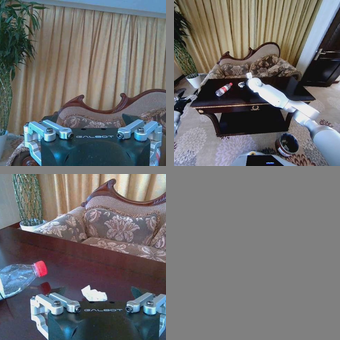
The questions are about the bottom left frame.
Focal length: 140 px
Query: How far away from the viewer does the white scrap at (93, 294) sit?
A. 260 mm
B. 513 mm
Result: A
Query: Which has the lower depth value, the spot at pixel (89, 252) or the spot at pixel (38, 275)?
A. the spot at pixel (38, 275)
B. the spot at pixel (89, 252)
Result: A
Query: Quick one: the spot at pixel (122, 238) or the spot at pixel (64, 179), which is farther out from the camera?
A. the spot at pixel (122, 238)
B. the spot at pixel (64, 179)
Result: B
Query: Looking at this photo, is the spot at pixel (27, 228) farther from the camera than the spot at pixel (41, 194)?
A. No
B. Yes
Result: A
